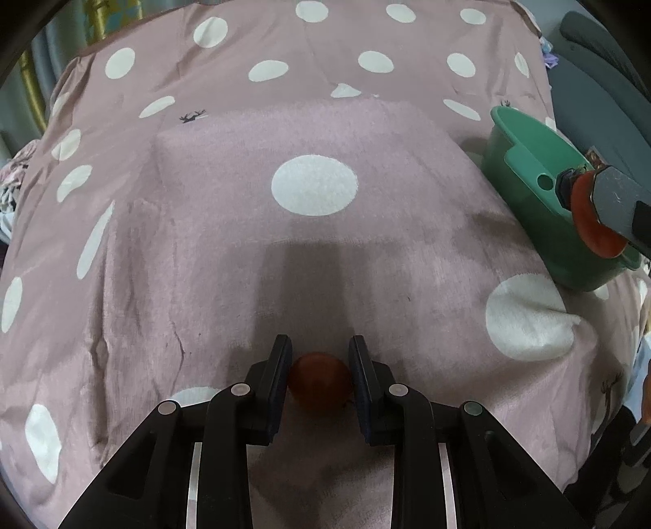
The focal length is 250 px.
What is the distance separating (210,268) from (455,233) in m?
0.163

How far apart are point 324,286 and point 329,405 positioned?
0.225 ft

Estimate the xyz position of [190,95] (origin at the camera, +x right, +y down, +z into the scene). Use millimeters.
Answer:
(-224, -307, 294)

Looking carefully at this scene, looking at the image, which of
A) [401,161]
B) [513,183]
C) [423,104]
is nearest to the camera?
[513,183]

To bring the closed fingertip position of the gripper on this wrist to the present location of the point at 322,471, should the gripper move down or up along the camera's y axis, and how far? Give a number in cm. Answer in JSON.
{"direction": "down", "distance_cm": 5.8}

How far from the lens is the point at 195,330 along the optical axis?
0.129 metres

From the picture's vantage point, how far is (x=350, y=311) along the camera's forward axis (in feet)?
0.454

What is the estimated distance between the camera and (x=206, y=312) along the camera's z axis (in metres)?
0.135

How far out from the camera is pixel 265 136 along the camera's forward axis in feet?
0.655

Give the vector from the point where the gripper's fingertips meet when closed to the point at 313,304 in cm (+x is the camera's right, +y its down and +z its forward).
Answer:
(-0.5, -2.0, 0.9)

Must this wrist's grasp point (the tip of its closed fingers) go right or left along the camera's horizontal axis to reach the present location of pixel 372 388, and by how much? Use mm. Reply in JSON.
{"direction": "right", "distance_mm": 17}

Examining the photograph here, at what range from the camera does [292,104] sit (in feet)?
0.666

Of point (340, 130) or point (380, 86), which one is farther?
point (380, 86)

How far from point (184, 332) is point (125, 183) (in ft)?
0.481

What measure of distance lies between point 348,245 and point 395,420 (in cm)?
11.2

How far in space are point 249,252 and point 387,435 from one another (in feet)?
0.427

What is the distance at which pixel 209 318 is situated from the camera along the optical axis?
13.3cm

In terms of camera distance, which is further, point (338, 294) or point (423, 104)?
point (423, 104)

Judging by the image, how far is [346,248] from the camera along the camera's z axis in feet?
0.517

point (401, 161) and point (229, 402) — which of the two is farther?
point (401, 161)

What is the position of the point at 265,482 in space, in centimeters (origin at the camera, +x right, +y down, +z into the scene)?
(-2.8, 9.9, 8.9)

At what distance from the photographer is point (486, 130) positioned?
27.3cm

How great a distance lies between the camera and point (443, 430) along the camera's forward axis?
0.200ft

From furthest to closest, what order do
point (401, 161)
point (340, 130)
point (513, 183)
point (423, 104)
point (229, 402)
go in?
1. point (423, 104)
2. point (340, 130)
3. point (401, 161)
4. point (513, 183)
5. point (229, 402)

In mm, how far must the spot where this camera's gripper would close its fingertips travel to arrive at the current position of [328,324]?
11

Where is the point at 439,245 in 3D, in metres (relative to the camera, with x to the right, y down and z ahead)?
(0.076, -0.021, 0.151)

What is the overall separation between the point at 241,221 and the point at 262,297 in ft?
0.203
